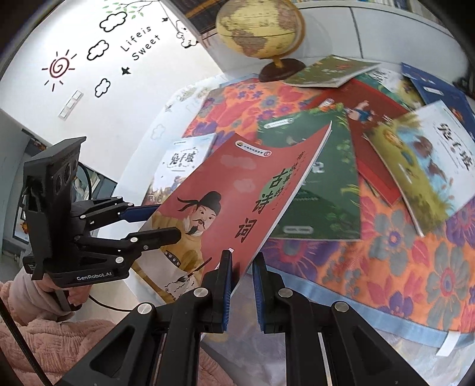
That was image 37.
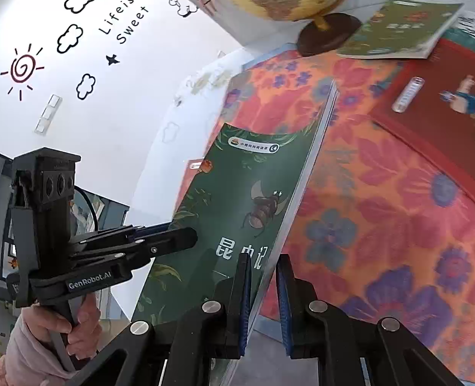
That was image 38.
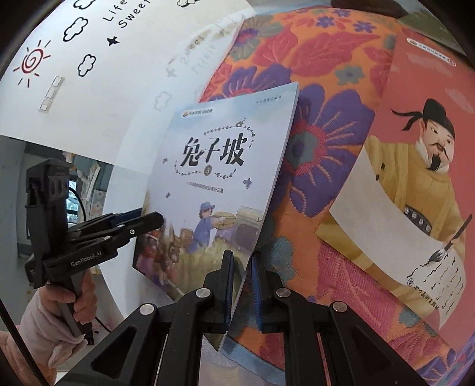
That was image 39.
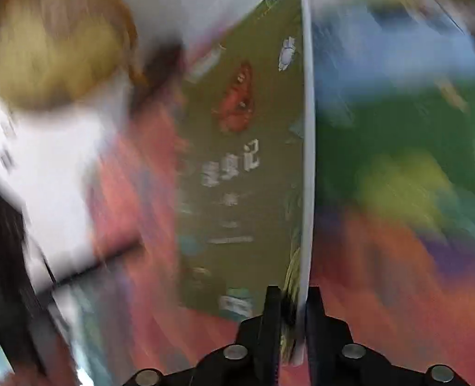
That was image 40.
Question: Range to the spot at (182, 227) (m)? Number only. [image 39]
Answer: 0.160

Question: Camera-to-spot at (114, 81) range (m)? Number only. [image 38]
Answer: 1.299

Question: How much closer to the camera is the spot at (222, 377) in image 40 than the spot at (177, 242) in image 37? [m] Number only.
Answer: 0.112

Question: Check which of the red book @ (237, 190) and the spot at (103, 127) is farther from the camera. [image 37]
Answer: spot at (103, 127)

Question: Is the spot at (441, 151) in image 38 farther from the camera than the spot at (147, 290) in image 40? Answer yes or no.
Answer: no

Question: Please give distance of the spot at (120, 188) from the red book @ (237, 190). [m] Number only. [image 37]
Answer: 0.599

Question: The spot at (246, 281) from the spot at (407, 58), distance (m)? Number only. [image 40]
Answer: 0.161

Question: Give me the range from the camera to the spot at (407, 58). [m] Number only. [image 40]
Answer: 0.118

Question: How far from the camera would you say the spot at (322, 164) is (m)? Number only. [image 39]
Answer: 0.108

